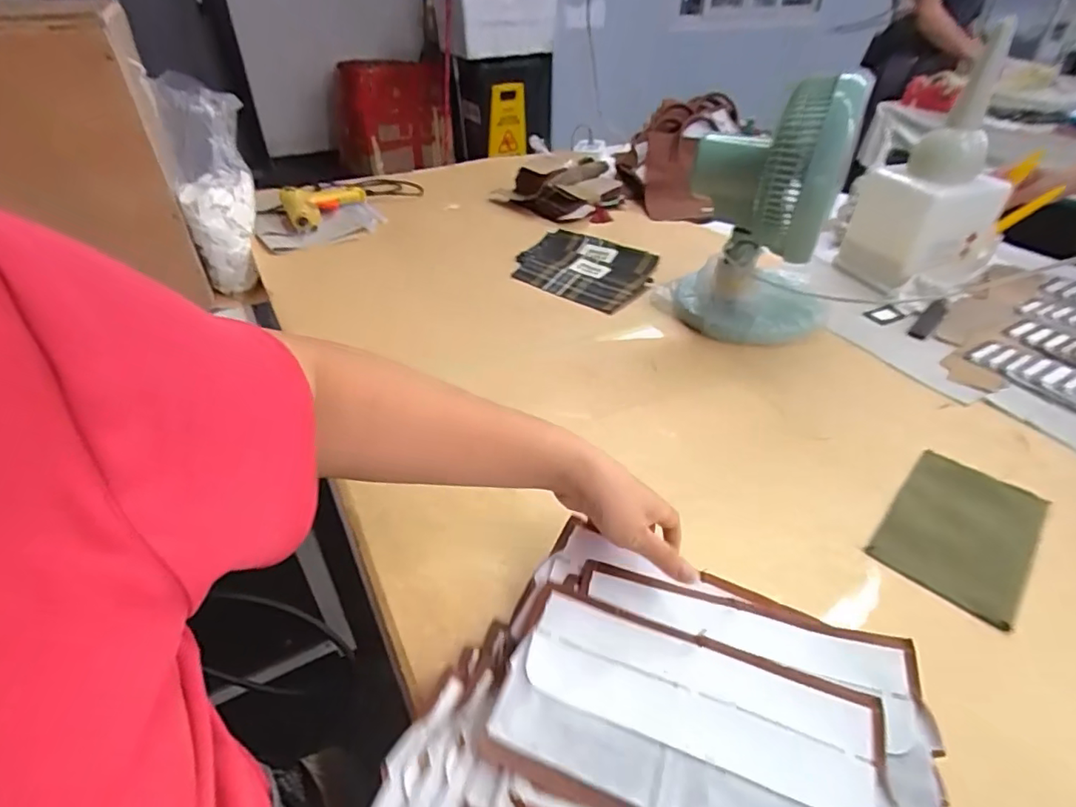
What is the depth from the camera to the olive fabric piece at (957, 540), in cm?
49.9
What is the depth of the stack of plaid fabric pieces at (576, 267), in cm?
96.2
